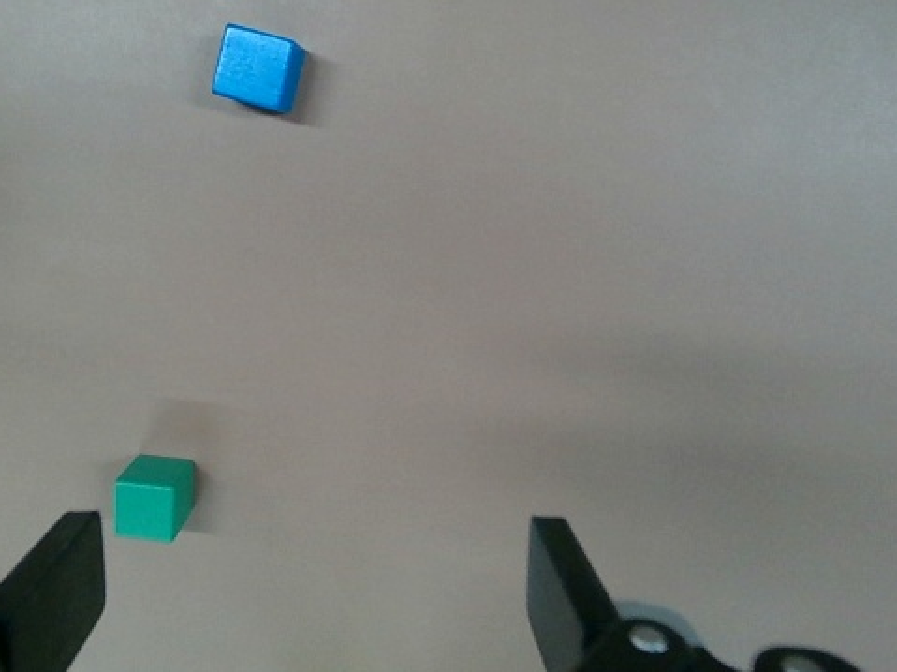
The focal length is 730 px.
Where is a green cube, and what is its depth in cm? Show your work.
Pixel: (152, 493)
Endpoints: (149, 538), (158, 456)
Apparent size = √((158 - 149)² + (538 - 456)²) = 82 px
Actual size ≈ 6.5 cm
Depth = focal length × actual size / apparent size = 730 × 6.5 / 82 = 57.9 cm
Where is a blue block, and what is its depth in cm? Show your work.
Pixel: (257, 72)
Endpoints: (218, 59), (297, 79)
Apparent size = √((297 - 218)² + (79 - 59)²) = 81 px
Actual size ≈ 5.7 cm
Depth = focal length × actual size / apparent size = 730 × 5.7 / 81 = 51.4 cm
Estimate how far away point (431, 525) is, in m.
0.613
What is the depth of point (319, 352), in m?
0.591
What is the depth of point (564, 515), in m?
0.603
